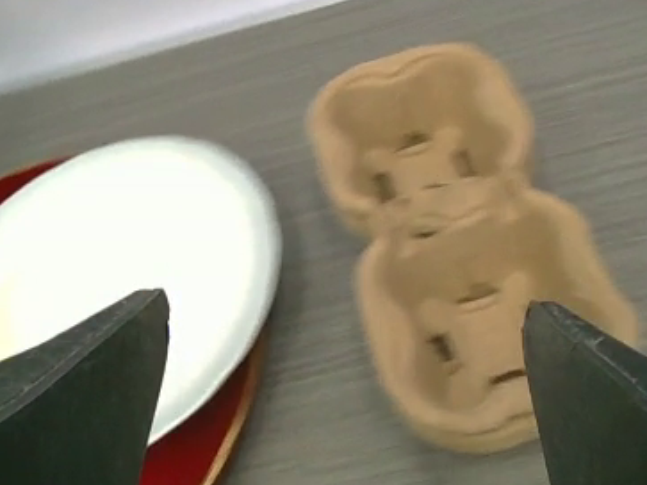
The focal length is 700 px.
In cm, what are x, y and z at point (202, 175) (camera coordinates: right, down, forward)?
(-7.0, -3.9, 41.1)

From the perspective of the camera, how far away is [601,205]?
0.372 m

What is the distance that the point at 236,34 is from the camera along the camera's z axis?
21.49 inches

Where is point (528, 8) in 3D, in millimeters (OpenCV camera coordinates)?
(143, -164, 478)

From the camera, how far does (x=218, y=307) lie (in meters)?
0.362

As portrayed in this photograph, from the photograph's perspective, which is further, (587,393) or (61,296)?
(61,296)

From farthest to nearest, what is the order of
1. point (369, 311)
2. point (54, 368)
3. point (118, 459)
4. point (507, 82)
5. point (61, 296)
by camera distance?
1. point (61, 296)
2. point (507, 82)
3. point (369, 311)
4. point (118, 459)
5. point (54, 368)

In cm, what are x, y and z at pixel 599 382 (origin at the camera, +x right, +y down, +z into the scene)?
(4.2, 2.1, 10.3)

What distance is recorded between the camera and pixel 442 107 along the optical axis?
38.7 centimetres

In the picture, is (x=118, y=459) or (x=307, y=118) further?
(x=307, y=118)

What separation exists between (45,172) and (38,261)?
8.1 centimetres

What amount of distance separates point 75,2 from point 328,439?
41.5cm

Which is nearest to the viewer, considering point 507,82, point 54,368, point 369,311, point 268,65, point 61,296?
point 54,368

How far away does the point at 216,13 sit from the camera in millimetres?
575

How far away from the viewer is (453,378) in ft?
1.026

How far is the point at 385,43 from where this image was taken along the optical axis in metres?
0.495

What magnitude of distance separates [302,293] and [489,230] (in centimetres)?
12.2

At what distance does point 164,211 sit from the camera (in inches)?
16.45

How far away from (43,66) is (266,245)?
0.345 meters

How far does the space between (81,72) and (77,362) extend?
0.521 meters

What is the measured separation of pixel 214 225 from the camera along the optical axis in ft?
1.296

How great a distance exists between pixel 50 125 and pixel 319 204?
24.9 cm
